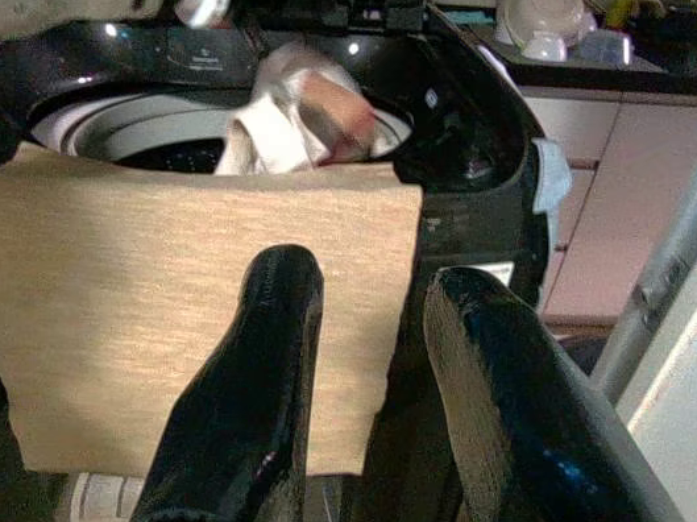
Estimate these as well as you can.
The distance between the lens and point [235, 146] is 46.7cm.
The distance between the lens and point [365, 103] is 45.4cm.
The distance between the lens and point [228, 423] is 6.1cm.
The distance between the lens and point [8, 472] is 50.5cm.
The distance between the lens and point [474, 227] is 39.6cm.
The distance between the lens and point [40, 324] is 40.6cm.
